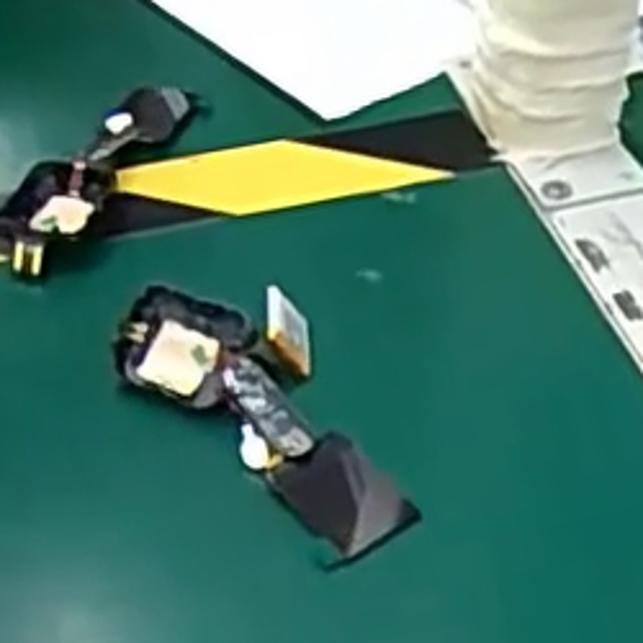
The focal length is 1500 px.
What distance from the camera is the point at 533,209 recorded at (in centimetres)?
52.2

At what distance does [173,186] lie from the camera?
1.760 feet

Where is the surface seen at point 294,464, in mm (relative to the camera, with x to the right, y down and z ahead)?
(-8, 41, 428)

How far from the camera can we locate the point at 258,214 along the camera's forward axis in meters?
0.524

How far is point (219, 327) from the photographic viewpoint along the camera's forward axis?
45.5 centimetres

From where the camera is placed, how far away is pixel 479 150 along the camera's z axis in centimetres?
54.7

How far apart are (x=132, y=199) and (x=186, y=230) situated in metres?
0.027

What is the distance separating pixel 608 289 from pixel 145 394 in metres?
0.156

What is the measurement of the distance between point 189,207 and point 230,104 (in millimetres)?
71

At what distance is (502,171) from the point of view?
0.537 metres

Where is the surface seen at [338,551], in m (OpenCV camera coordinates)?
(0.004, 0.063, 0.411)

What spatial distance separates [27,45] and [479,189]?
0.225 metres

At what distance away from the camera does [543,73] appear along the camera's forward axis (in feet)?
1.703

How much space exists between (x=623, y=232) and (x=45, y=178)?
0.649 ft

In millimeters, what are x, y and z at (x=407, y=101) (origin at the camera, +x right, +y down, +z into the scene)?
(32, -83, 576)

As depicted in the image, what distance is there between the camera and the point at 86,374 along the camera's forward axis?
1.507ft

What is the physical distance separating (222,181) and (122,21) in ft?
0.460

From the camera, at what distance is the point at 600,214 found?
0.519 m
